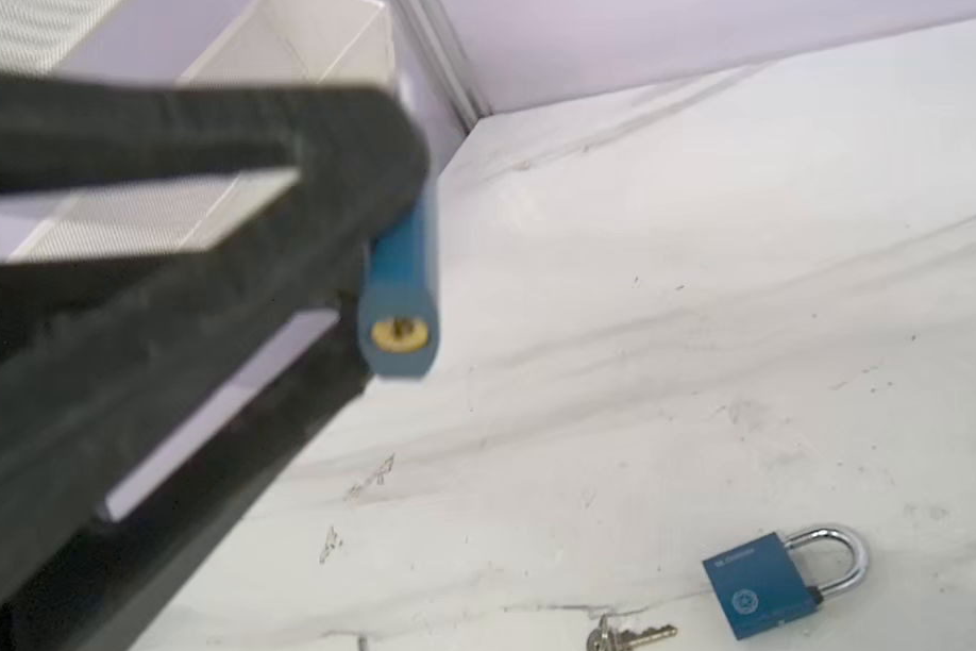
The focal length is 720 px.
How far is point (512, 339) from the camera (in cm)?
52.8
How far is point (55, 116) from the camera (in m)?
0.086
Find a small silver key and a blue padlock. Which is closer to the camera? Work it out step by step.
Small silver key: at (612, 643), depth ≈ 34.7 cm
Blue padlock: at (754, 576), depth ≈ 31.4 cm
Depths: 31.4 < 34.7
Closer to the camera: blue padlock
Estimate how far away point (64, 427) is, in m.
0.068
